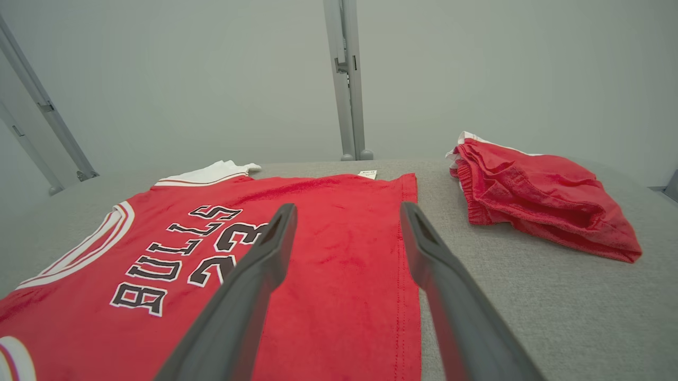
The camera is separated from the surface at 424,334 by 18 cm.
The distance between the camera and the surface at 179,219 comes out to 33 cm.
A straight line from the surface at 179,219 to the surface at 454,78 would be 66 cm long.
